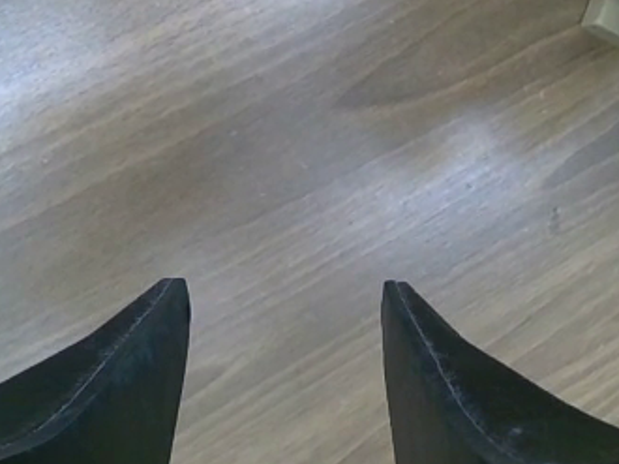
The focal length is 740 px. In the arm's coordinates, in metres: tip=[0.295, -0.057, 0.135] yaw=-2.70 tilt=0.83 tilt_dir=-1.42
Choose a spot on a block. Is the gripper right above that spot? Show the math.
Block: at (616, 19)
Spot straight below the gripper: (199, 230)
Gap right in the image ≈ 0.164 m
Gap up in the image ≈ 0.078 m
Image right, in the arm's axes = (cos(yaw), sin(yaw)) = (cos(-2.70), sin(-2.70)) = (-0.904, -0.427)
Image up, in the arm's axes = (-sin(yaw), cos(yaw)) = (0.427, -0.904)
Move = gap right · image right + gap up · image up = 0.164 · (-0.904, -0.427) + 0.078 · (0.427, -0.904) = (-0.115, -0.141) m
Target = tip + move = (0.295, -0.057) + (-0.115, -0.141) = (0.180, -0.198) m
Length of the move = √((-0.115)² + (-0.141)²) = 0.182 m
Lined up (within 0.02 m)? 0.182 ≥ 0.02, so no
